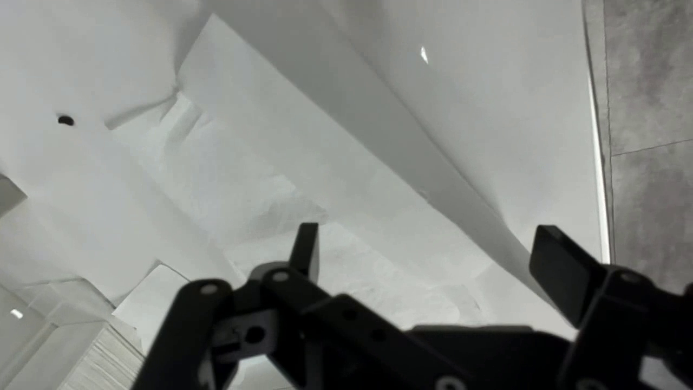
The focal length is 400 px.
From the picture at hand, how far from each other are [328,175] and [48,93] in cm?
20.0

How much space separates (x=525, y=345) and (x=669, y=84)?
1195 millimetres

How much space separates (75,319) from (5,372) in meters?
0.080

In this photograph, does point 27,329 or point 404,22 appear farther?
point 27,329

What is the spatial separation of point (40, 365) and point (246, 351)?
46.6 cm

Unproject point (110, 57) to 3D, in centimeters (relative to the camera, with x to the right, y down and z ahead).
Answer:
(-14.9, -8.7, 24.7)

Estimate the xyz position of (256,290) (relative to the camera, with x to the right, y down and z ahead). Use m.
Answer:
(-0.026, 0.027, 0.114)

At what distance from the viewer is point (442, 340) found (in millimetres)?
90

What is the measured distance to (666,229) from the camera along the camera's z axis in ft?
3.977

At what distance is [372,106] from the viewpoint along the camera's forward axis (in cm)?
23.3

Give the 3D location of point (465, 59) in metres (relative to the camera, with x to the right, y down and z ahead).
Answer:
(0.061, -0.072, 0.208)

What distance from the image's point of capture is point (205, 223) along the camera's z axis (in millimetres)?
325

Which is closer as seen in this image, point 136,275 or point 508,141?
point 508,141

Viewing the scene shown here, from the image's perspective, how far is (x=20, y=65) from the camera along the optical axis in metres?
0.264

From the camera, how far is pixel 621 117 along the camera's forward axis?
104.7 cm

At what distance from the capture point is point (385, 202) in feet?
0.905

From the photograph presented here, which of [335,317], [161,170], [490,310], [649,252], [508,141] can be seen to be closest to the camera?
[335,317]

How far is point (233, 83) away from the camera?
241mm

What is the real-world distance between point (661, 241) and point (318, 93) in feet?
4.686

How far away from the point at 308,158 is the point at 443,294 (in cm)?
16.0

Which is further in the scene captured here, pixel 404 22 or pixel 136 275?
pixel 136 275

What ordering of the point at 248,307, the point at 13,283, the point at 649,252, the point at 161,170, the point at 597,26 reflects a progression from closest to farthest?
1. the point at 248,307
2. the point at 161,170
3. the point at 13,283
4. the point at 597,26
5. the point at 649,252

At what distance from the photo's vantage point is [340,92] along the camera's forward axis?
0.231 meters
